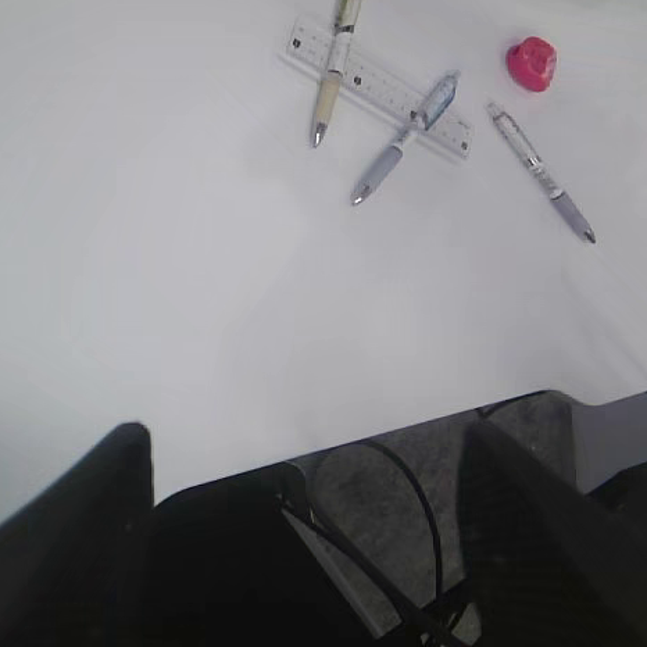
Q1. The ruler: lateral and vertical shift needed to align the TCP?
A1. Right by 6.1 centimeters and up by 3.0 centimeters.

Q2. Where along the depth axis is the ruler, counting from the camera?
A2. About 50.6 centimeters.

